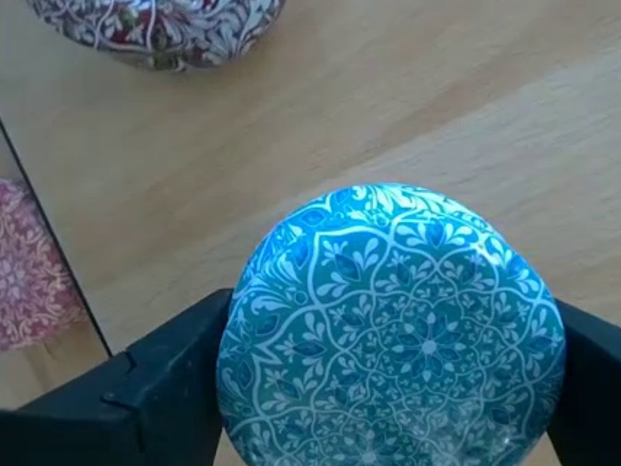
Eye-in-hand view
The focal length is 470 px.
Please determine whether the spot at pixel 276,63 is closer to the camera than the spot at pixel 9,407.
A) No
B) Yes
B)
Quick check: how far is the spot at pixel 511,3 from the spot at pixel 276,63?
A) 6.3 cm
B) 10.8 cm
A)
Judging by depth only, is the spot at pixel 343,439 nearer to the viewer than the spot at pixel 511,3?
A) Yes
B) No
A)
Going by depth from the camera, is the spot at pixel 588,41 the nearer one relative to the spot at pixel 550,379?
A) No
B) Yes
A)
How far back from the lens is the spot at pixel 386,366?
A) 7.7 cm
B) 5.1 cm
A)
